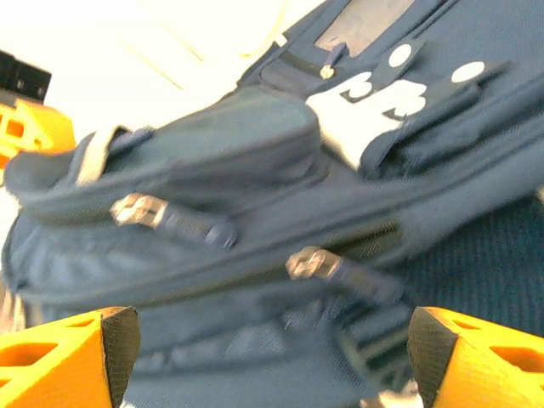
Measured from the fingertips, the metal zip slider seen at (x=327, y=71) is 24.0 cm away.
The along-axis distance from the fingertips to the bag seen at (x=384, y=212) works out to 5.3 cm.
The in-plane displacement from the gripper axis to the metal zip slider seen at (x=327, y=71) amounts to 4.5 cm to the right and 4.4 cm up.
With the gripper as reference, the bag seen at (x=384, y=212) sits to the right.
